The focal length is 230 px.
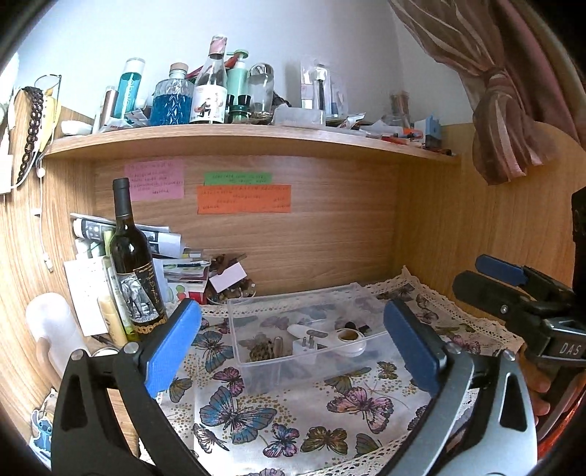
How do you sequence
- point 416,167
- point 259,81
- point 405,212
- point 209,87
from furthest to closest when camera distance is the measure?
point 405,212 → point 416,167 → point 259,81 → point 209,87

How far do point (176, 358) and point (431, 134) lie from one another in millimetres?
550

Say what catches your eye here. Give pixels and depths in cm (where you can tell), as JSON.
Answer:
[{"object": "butterfly cloth", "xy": [278, 421], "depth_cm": 20.5}, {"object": "white magnifier", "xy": [348, 339]}, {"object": "clear plastic box", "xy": [256, 370]}, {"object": "white plug", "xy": [306, 346], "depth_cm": 31.4}, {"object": "wine bottle", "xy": [134, 263], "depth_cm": 25.7}, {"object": "metal cylinder", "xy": [277, 346], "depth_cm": 33.2}]

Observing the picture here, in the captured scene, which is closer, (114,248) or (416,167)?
(114,248)

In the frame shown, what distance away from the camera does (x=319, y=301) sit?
492 mm

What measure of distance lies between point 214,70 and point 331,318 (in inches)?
19.28

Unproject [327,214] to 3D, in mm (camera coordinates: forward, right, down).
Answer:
(537, 82, -54)

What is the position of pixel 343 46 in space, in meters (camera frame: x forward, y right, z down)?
(0.450, 0.141, -0.532)

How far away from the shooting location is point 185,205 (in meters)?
0.43

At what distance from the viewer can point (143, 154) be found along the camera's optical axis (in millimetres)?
338

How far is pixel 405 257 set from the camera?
0.56 metres

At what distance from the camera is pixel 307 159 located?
0.49 m

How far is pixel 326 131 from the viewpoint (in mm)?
270

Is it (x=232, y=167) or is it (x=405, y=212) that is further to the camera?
(x=405, y=212)

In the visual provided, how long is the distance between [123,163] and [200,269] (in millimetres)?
295

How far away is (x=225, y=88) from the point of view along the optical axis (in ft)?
0.83

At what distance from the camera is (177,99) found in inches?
9.22

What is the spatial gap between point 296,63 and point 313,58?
6.9cm
